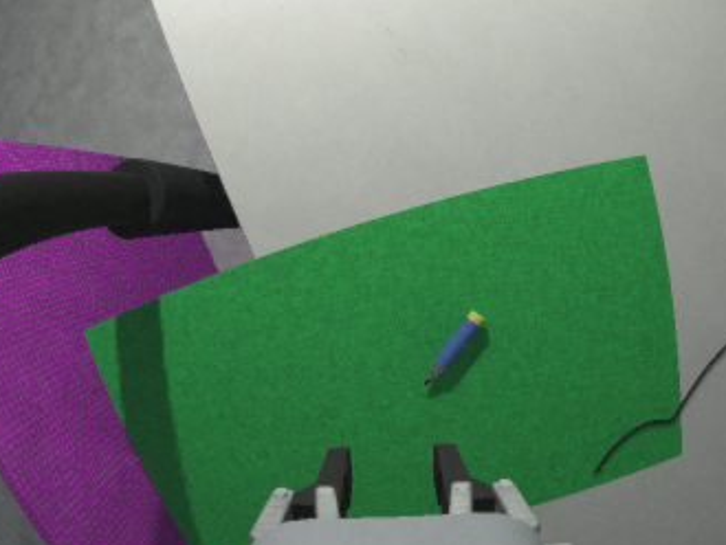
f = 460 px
So how far away from us is the surface at (170, 132) in this picture? Answer in cm.

123.2 cm.

If you measured from the camera, would the surface at (29, 262) or the surface at (399, 110) be closer?

The surface at (399, 110).

Need depth of the marker at (456, 346) from the camera. Answer in cm.

45.7 cm.

How far away does the surface at (192, 398) sit from the point where this was shot? Answer in cm.

50.5 cm.

Distance from camera to the surface at (243, 462): does it exceed 100 cm? True or false?

False.

The surface at (559, 537) is how far from the camera? Answer in cm.

49.3 cm.

For this image, determine the depth of the surface at (548, 409). Answer in cm.

47.5 cm.

